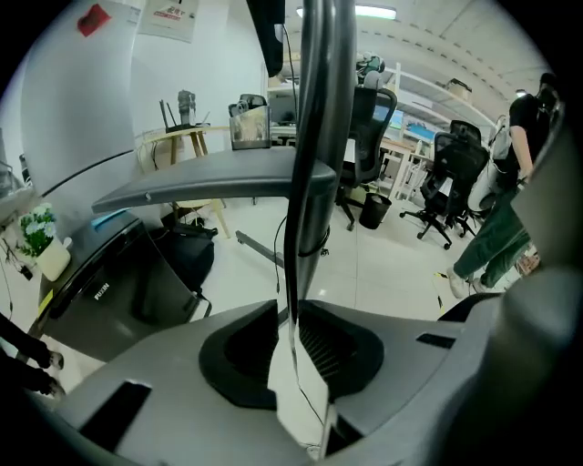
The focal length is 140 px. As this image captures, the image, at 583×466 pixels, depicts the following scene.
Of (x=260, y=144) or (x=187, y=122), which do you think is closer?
(x=260, y=144)

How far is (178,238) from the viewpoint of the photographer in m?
0.65

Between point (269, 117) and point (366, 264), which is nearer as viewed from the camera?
point (269, 117)

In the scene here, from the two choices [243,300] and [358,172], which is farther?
[358,172]

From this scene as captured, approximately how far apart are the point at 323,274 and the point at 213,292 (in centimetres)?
60.1

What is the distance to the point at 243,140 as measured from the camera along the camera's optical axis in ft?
0.97

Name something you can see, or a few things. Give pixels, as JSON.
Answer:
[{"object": "thin cable", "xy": [296, 373]}, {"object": "pole", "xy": [314, 136]}]

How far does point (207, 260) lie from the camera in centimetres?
69.9

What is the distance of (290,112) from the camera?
169.0 cm

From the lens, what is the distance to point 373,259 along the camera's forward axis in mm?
853

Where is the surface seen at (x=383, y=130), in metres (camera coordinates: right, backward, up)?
(0.642, -0.700, 0.672)

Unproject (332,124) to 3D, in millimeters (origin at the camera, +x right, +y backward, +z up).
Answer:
(55, -140, 130)

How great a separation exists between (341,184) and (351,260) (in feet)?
1.88

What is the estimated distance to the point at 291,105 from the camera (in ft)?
5.36

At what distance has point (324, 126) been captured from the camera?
0.470ft

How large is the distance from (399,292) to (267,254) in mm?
823

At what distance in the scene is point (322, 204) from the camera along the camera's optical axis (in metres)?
0.21

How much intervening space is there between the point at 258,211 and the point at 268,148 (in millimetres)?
950
